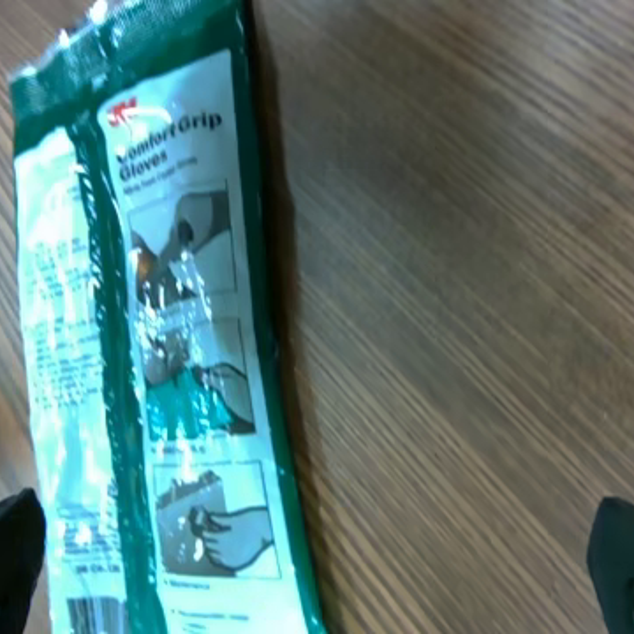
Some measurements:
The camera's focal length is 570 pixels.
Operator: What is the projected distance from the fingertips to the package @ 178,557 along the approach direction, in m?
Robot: About 0.077m, forward only.
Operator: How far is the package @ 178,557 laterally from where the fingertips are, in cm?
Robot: 4.9cm to the left, roughly.
